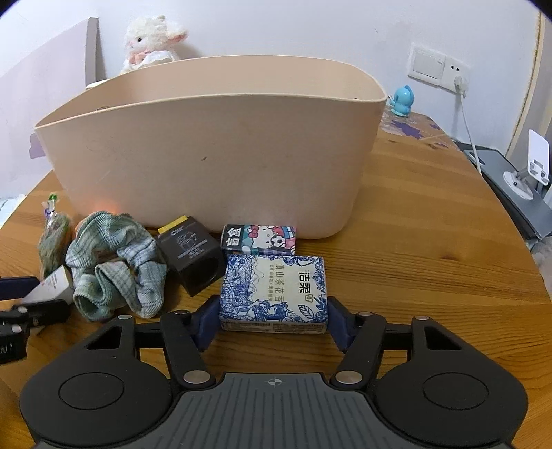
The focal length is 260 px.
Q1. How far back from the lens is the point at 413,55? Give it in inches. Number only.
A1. 15.9

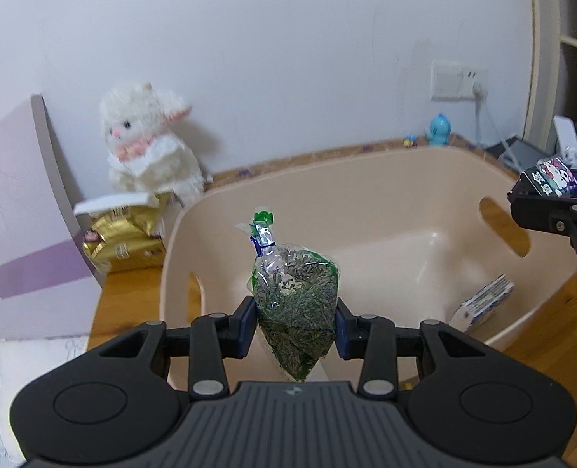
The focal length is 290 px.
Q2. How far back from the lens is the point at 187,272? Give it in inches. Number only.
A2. 8.4

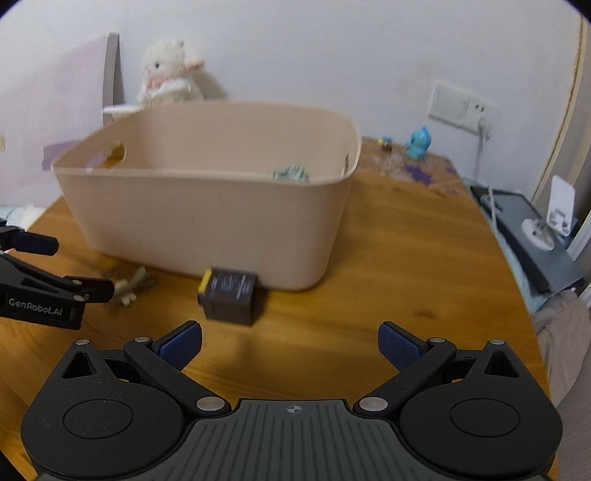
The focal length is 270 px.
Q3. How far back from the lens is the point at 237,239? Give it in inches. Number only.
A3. 7.6

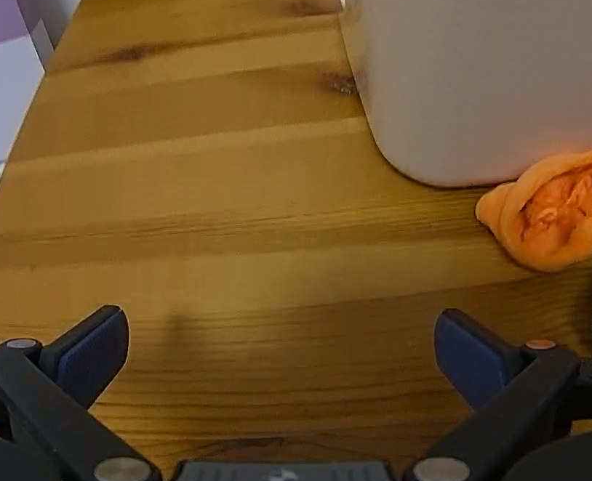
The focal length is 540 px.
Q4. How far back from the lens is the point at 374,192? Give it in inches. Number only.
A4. 8.8

